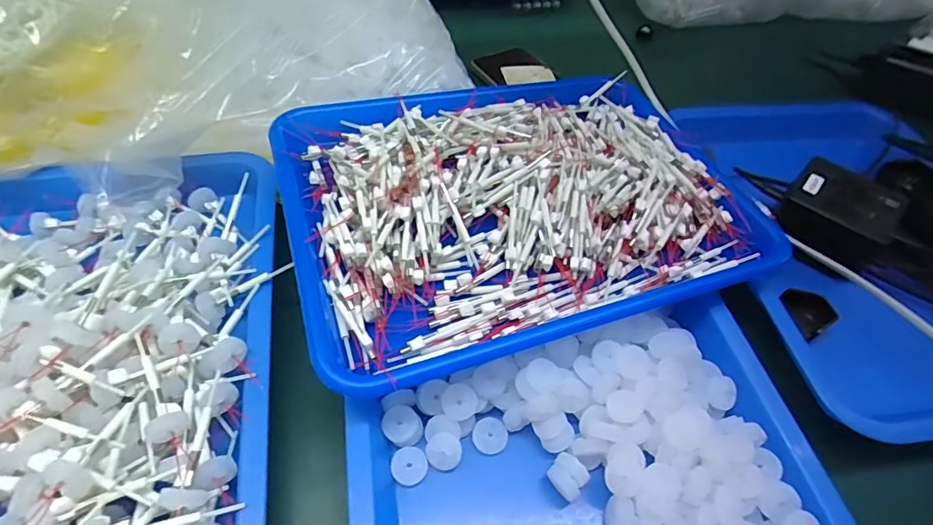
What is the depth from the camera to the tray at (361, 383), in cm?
36.8
